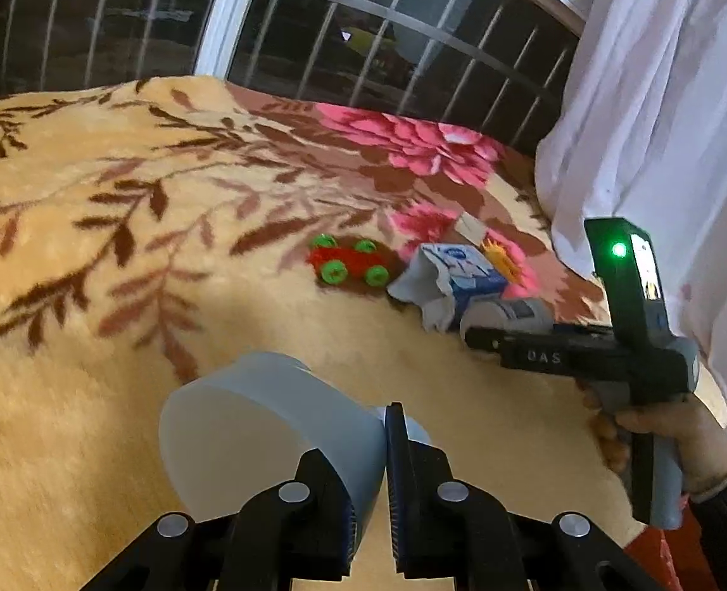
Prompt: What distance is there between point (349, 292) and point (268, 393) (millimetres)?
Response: 210

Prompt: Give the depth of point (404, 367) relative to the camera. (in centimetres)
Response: 26

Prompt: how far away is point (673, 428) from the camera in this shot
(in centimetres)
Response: 16

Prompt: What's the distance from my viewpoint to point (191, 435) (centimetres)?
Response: 11

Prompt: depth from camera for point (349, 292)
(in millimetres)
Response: 309

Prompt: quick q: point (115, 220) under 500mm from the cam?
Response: yes

